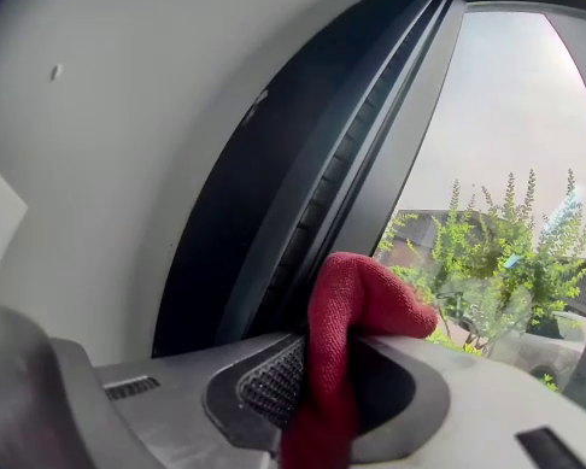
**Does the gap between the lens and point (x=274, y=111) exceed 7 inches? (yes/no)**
no

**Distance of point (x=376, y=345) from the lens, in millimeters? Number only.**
68

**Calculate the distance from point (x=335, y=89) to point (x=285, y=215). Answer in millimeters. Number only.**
96

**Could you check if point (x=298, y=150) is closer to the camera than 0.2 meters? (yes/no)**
yes

